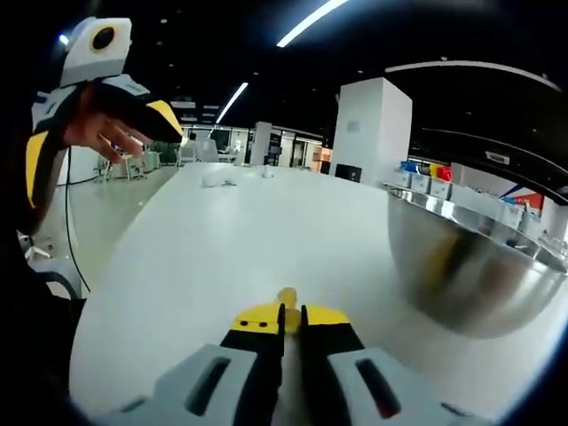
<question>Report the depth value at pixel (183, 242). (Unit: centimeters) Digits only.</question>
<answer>18.6</answer>
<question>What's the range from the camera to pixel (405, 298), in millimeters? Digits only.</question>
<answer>140</answer>
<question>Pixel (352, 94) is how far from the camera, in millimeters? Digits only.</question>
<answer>2802</answer>
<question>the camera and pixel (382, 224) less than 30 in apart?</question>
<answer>Yes</answer>
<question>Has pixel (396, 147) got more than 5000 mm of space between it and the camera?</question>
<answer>No</answer>
